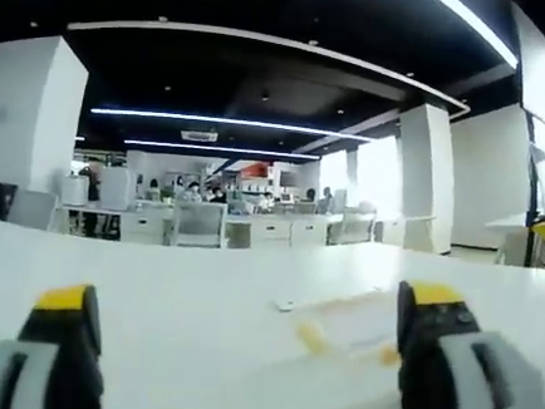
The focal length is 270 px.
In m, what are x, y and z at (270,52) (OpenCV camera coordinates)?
(0.010, -1.928, 2.977)

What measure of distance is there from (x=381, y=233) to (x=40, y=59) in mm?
4455

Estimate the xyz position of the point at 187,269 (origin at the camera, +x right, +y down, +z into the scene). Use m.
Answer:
(-0.237, 0.191, 0.718)

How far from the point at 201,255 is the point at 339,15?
275.5 centimetres

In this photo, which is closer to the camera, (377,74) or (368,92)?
(377,74)

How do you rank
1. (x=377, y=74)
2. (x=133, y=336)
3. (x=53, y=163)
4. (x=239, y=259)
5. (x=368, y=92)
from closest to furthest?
(x=133, y=336)
(x=239, y=259)
(x=53, y=163)
(x=377, y=74)
(x=368, y=92)

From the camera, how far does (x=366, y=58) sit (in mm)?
3048

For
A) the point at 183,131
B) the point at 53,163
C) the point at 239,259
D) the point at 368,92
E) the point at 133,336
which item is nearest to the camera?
the point at 133,336

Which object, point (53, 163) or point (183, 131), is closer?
point (53, 163)

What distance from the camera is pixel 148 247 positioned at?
92.0 cm

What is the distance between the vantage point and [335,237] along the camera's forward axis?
287.0 centimetres

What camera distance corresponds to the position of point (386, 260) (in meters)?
0.890

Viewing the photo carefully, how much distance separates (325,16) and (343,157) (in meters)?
3.934

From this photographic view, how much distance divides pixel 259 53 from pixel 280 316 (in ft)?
10.879

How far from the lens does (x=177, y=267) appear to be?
0.710m

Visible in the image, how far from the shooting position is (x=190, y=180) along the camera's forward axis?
514.6 cm

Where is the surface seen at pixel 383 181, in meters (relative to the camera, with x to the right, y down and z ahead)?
(2.527, -0.457, 5.627)

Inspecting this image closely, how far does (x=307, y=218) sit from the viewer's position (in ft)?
9.366

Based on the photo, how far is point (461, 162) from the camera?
4.309m

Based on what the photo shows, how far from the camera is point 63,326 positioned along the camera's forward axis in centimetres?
6.0

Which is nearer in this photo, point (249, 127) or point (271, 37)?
point (271, 37)

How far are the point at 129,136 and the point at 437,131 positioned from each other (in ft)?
21.465

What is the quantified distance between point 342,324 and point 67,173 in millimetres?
3486
